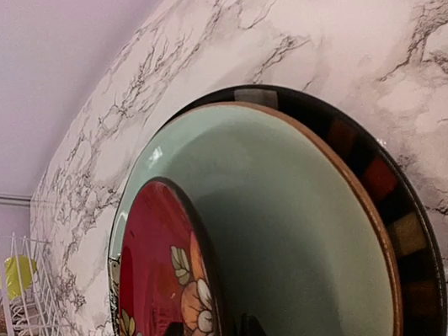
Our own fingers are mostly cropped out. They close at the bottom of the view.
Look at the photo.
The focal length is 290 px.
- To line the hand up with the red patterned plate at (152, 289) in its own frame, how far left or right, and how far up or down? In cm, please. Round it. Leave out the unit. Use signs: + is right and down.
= [-3, +3]
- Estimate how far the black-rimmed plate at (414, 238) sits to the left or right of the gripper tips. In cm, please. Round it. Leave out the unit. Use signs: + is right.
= +6
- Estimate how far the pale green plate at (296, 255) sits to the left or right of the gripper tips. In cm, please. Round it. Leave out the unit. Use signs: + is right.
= +4
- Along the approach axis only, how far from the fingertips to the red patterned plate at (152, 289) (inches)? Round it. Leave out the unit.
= 2
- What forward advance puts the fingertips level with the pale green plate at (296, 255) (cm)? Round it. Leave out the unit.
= 3
